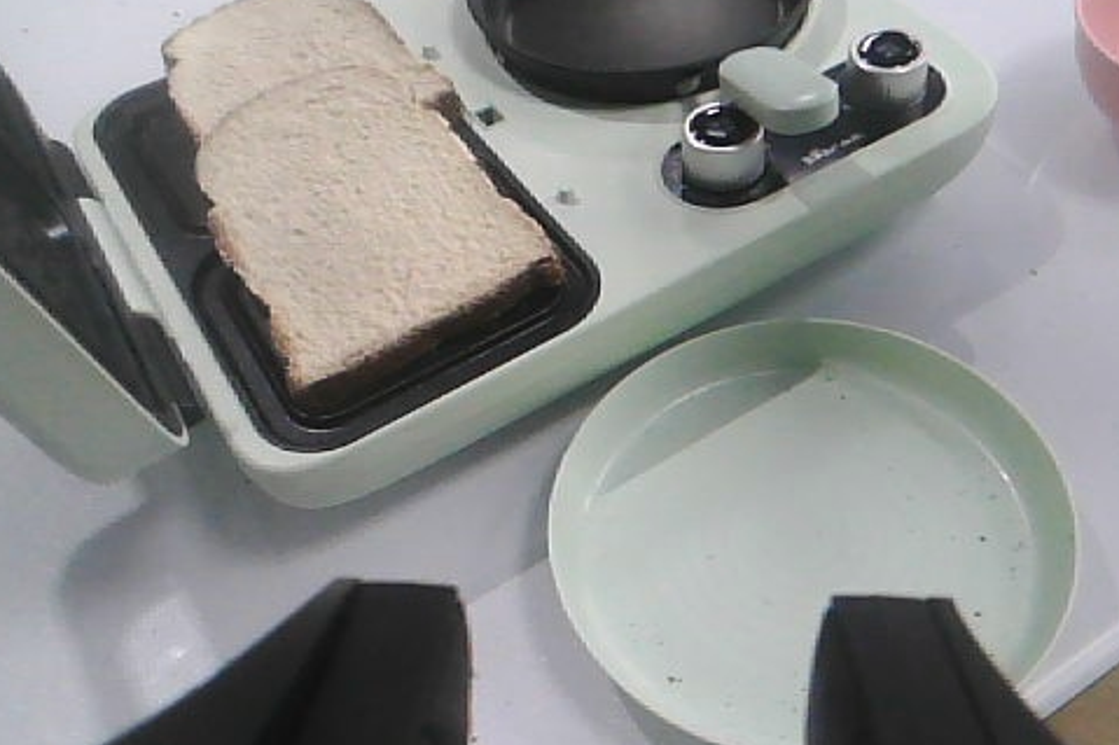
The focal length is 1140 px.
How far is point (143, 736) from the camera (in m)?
0.082
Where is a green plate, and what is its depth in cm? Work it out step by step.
Position in the image: (776, 468)
Edges: (569, 613), (1042, 445)
Size in the image = √((1042 - 569)² + (613 - 445)²) = 502 px
Actual size ≈ 18.4 cm
Distance = focal length × actual size / size in the image = 1140 × 18.4 / 502 = 41.8 cm
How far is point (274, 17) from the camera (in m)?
0.542
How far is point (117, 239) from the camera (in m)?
0.459
